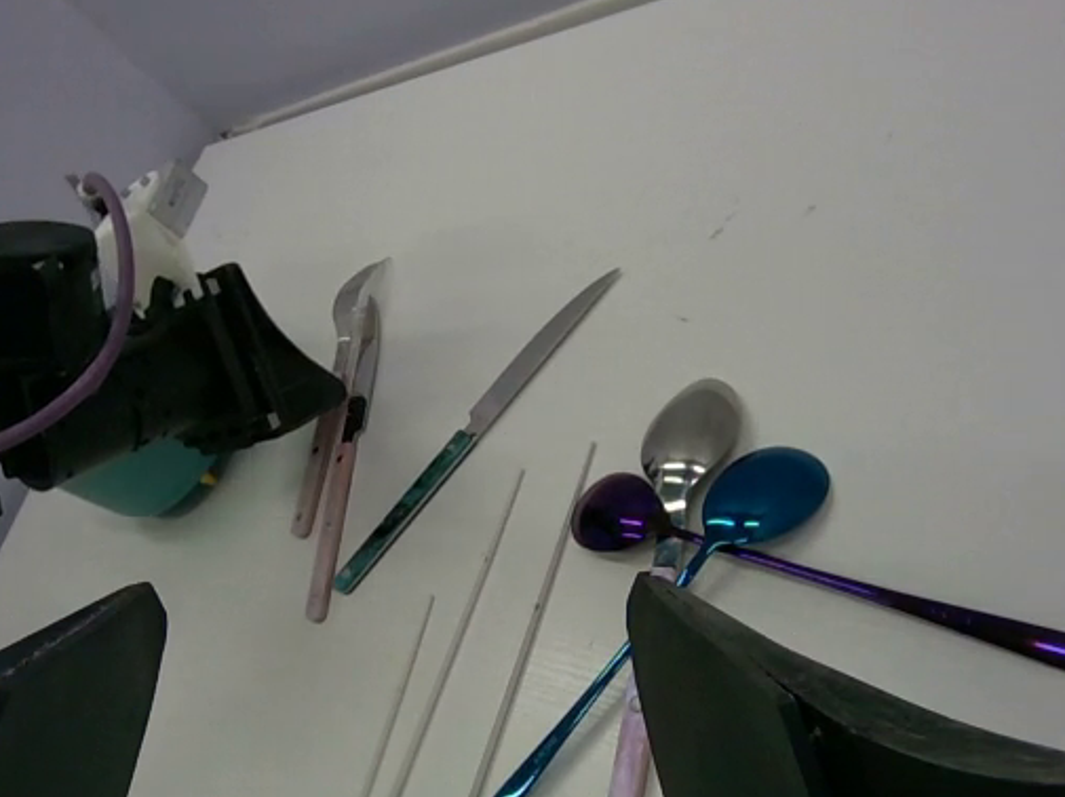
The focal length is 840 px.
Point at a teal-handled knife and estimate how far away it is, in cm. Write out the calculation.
Position in the image: (519, 372)
Edges: (336, 589), (603, 274)
Size in pixels = sqrt((603 - 336)^2 + (589 - 274)^2) = 413 px
Physical size ≈ 22.7 cm
Distance from the camera = focal length * physical size / size in pixels = 840 * 22.7 / 413 = 46.2 cm
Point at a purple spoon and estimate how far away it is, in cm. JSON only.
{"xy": [618, 513], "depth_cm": 36.0}
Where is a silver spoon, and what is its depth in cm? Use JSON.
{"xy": [694, 431], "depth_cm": 35.4}
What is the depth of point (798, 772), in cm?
8.3
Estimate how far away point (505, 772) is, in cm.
35.9
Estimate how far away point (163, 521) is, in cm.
62.6
